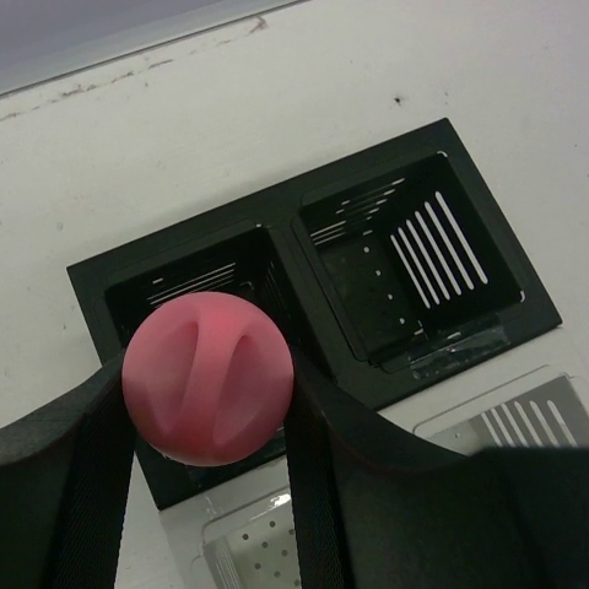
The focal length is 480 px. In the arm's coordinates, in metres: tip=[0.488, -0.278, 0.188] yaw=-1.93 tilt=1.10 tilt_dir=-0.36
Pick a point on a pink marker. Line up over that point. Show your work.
Pink marker: pixel (207, 378)
Where the gripper would land: (208, 377)
Error right in the image: about 0.002 m
Error up in the image: about -0.005 m
Image right, in the arm's axes = (cos(yaw), sin(yaw)) = (cos(-1.93), sin(-1.93)) = (-0.352, -0.936)
Image up, in the arm's axes = (-sin(yaw), cos(yaw)) = (0.936, -0.352)
Move = error right * image right + error up * image up = 0.002 * (-0.352, -0.936) + (-0.005) * (0.936, -0.352) = (-0.005, 0.000) m
Target = tip + move = (0.488, -0.278) + (-0.005, 0.000) = (0.483, -0.278) m
Distance to move = sqrt((-0.005)^2 + 0.000^2) = 0.005 m
Lined up before moving (within 0.02 m)? 0.005 < 0.02, so yes
